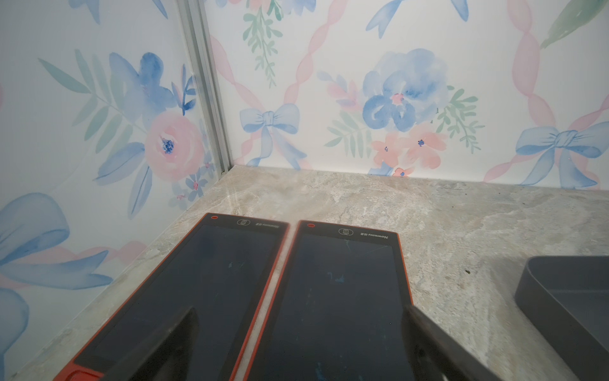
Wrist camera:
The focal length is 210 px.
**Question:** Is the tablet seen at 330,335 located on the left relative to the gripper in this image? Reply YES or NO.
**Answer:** NO

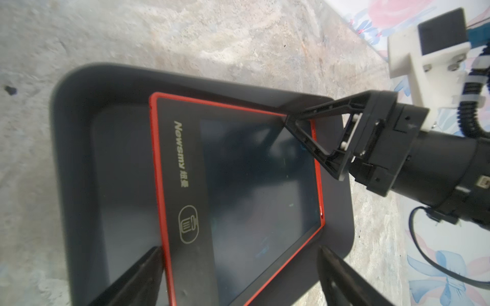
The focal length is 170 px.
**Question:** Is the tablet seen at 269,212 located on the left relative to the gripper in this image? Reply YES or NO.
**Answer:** NO

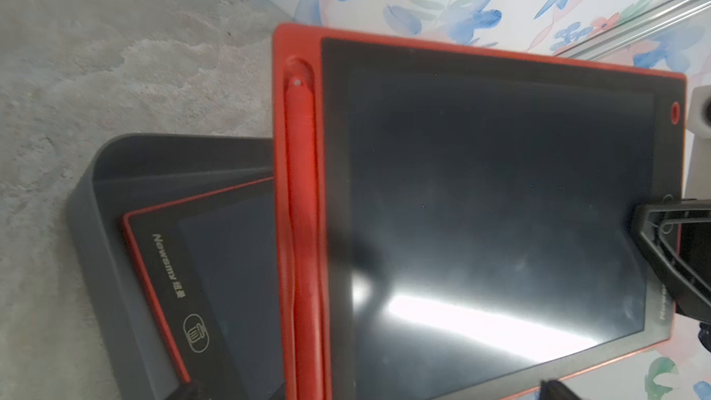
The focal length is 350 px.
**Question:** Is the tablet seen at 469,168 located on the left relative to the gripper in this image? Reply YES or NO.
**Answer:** NO

